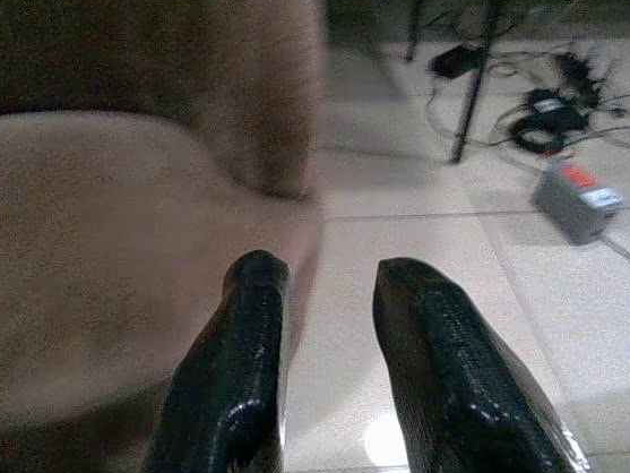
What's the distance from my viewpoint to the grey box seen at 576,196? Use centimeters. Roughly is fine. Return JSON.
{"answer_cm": 100}

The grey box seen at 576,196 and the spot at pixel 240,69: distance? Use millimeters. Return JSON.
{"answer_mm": 820}

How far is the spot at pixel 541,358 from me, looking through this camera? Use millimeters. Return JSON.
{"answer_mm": 853}

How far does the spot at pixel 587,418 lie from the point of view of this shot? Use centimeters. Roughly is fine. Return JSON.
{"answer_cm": 78}

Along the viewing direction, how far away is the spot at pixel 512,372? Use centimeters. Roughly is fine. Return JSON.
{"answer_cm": 6}

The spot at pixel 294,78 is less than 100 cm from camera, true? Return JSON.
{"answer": true}

